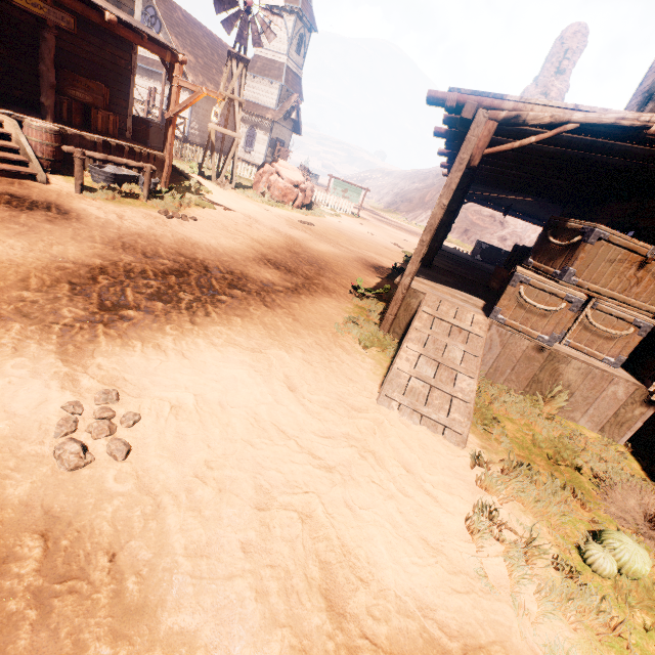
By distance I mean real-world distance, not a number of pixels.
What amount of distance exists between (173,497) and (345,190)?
26.2 metres

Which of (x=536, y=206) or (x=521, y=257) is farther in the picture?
(x=536, y=206)

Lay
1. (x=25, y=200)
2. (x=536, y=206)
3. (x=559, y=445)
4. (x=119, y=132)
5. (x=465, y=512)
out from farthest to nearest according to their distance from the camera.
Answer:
(x=536, y=206), (x=119, y=132), (x=25, y=200), (x=559, y=445), (x=465, y=512)

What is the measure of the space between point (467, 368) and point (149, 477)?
12.6 ft

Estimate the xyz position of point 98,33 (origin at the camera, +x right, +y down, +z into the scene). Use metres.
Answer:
(-6.50, -8.37, 9.31)

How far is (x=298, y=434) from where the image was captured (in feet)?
9.80

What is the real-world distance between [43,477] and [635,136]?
6708 millimetres

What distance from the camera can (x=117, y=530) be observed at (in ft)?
6.09

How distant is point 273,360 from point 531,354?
13.2 ft

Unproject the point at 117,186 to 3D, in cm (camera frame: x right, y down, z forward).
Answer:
(-553, -370, 861)

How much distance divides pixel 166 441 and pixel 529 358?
16.9 feet

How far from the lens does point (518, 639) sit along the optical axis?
2053 mm

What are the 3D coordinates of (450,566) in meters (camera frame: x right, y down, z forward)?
(0.87, 1.69, 2.32)

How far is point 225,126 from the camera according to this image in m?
15.2

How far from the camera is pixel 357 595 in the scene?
6.43 feet

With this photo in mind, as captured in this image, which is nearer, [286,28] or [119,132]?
[119,132]

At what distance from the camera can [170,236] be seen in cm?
666

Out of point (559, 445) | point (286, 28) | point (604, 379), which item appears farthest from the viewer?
point (286, 28)

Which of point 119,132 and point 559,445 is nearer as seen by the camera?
point 559,445

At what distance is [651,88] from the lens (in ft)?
31.7

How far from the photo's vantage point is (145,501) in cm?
203

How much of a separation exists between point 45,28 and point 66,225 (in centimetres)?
550

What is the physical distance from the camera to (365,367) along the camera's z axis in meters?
4.55
